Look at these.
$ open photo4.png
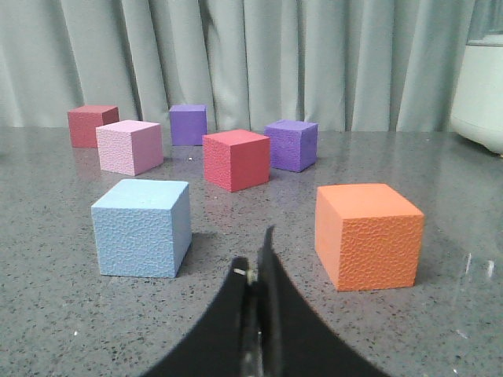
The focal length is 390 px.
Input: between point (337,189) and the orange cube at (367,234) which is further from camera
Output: point (337,189)
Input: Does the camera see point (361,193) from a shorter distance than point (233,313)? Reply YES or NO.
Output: NO
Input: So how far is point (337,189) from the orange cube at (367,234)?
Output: 5.5 cm
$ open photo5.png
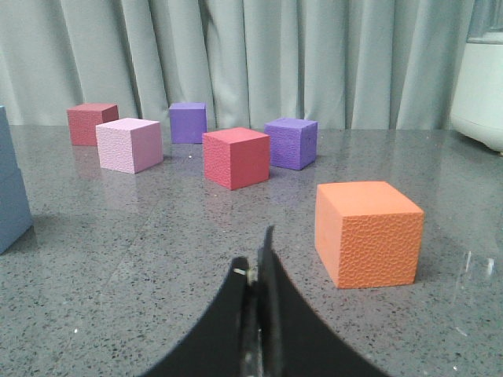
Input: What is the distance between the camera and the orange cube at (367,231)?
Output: 26.8 cm
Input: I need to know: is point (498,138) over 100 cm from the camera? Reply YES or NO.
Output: NO
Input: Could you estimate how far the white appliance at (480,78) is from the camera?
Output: 59.3 cm
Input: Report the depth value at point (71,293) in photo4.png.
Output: 28.2 cm
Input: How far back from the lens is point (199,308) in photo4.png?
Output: 26.8 cm
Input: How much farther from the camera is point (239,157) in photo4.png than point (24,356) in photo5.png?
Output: 23.1 cm
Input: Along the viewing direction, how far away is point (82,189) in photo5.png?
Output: 46.7 cm
